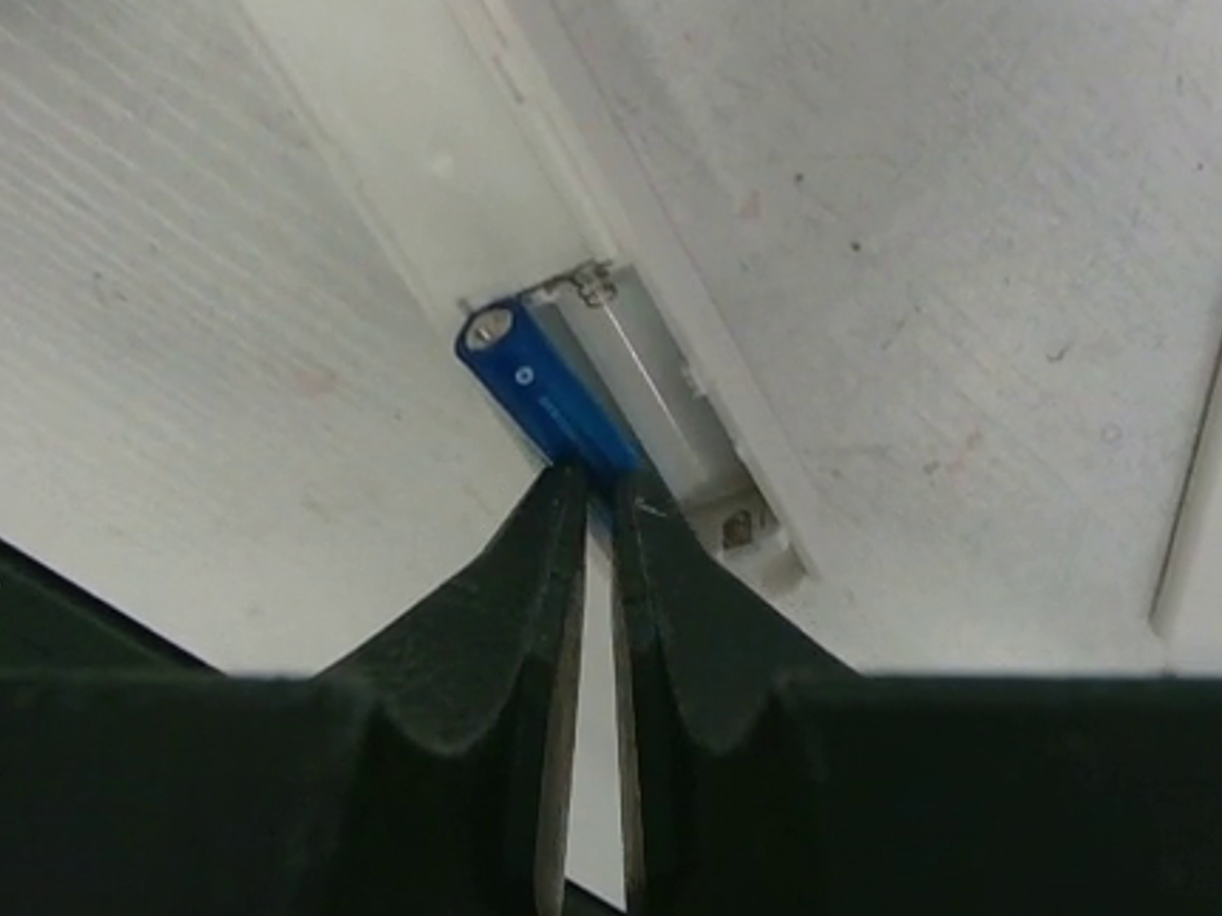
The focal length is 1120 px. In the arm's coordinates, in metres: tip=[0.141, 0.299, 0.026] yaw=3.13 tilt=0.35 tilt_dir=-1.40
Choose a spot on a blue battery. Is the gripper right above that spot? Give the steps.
Blue battery: pixel (503, 347)
Going straight down, the gripper lands at: (605, 388)
Gap right in the picture: about -0.010 m
Gap up in the picture: about 0.024 m
Picture right, in the arm's axes = (cos(yaw), sin(yaw)) = (cos(3.13), sin(3.13)) = (-1.000, 0.012)
Picture up, in the arm's axes = (-sin(yaw), cos(yaw)) = (-0.012, -1.000)
Move = gap right * picture right + gap up * picture up = -0.010 * (-1.000, 0.012) + 0.024 * (-0.012, -1.000) = (0.010, -0.024) m
Target = tip + move = (0.141, 0.299) + (0.010, -0.024) = (0.151, 0.275) m
Length of the move = sqrt(0.010^2 + (-0.024)^2) = 0.026 m
Lined up (within 0.02 m)? 0.026 >= 0.02, so no
